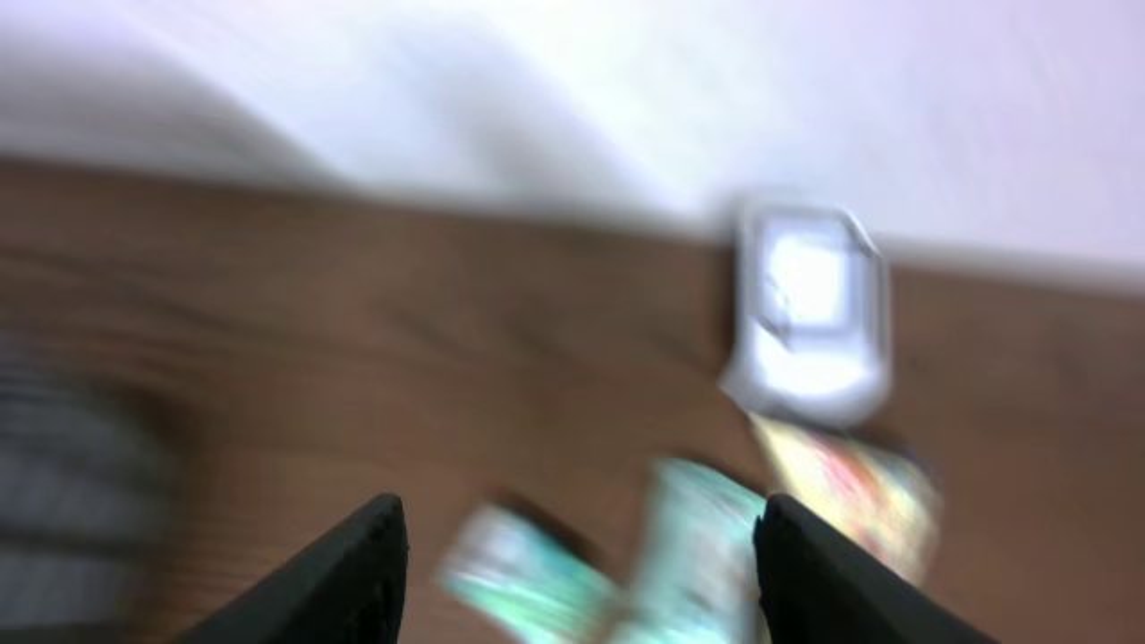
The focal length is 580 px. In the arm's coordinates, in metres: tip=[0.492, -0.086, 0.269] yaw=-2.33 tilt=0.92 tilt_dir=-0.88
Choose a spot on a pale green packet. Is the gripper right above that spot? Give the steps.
Pale green packet: at (514, 575)
Where the gripper would land: (498, 580)
Offset right in the image ≈ 0.009 m
Offset up in the image ≈ 0.003 m
Image right, in the arm's axes = (cos(yaw), sin(yaw)) = (cos(-2.33), sin(-2.33)) = (-0.688, -0.725)
Image up, in the arm's axes = (-sin(yaw), cos(yaw)) = (0.725, -0.688)
Move = offset right × image right + offset up × image up = 0.009 × (-0.688, -0.725) + 0.003 × (0.725, -0.688) = (-0.004, -0.009) m
Target = tip + move = (0.492, -0.086) + (-0.004, -0.009) = (0.488, -0.095) m
Length of the move = √((-0.004)² + (-0.009)²) = 0.010 m
Lined up (within 0.02 m)? 0.010 < 0.02, so yes
